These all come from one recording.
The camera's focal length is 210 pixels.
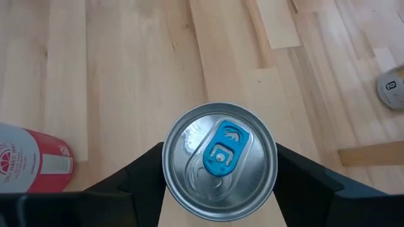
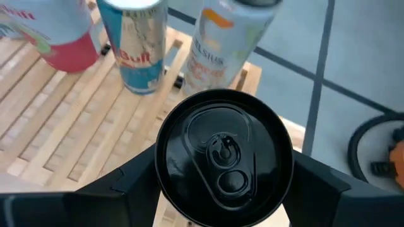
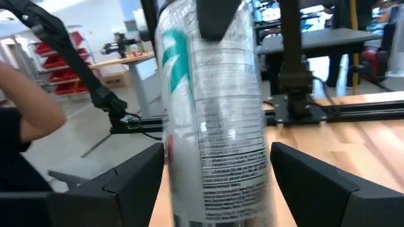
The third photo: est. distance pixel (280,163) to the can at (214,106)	4cm
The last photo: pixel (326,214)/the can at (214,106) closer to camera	Pixel (326,214)
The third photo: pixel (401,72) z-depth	278cm
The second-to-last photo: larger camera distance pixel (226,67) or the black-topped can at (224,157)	Pixel (226,67)
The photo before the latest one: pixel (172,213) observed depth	21cm
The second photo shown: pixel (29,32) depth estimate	18cm
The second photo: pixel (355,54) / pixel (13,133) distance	246cm
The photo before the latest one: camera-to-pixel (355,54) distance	192cm
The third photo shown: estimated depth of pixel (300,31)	45cm
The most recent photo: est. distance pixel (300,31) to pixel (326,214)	48cm
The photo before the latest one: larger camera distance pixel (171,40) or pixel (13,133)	Pixel (171,40)
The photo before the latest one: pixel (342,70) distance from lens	179cm
